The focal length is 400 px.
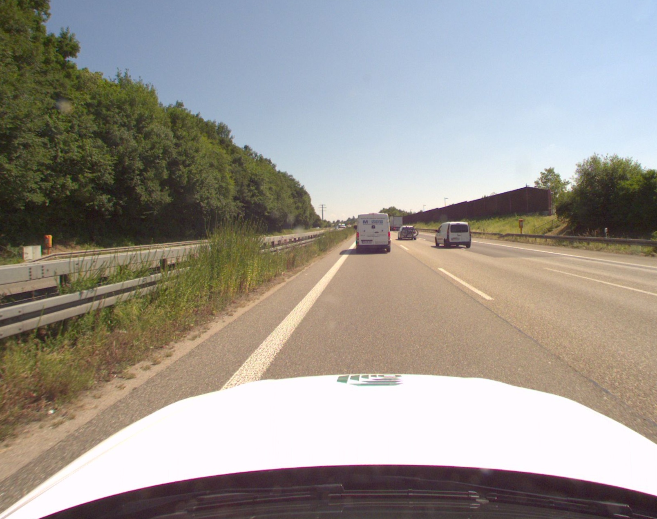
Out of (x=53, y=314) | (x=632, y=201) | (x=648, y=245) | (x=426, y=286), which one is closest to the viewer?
(x=53, y=314)

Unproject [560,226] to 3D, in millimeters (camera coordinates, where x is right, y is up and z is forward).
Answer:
(22585, 3146, 36279)

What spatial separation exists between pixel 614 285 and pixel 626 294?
1326 mm

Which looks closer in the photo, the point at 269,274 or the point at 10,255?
the point at 269,274

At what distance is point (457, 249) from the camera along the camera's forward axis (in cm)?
2457

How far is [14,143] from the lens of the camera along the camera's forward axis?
26649mm

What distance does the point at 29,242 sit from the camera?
32700mm

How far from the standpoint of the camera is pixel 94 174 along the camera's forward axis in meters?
36.2

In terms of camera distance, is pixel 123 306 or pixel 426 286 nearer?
pixel 123 306

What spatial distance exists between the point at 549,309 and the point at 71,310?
7.46 m

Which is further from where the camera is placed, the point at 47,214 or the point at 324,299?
the point at 47,214

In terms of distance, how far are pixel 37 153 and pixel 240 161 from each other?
52270 millimetres

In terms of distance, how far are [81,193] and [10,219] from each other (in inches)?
210

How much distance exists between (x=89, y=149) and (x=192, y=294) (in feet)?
108

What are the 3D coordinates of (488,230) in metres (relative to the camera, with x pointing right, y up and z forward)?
(19.84, 3.50, 46.95)

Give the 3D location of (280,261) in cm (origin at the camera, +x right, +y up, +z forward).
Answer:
(-163, -4, 1428)

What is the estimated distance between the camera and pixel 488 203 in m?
65.9

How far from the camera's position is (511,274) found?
11.9 meters

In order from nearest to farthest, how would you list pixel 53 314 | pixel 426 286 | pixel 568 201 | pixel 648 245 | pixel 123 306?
1. pixel 53 314
2. pixel 123 306
3. pixel 426 286
4. pixel 648 245
5. pixel 568 201

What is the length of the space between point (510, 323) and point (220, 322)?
15.7 ft

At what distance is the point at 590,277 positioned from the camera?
10882 millimetres

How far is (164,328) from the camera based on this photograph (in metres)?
6.09

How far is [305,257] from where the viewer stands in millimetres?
17280
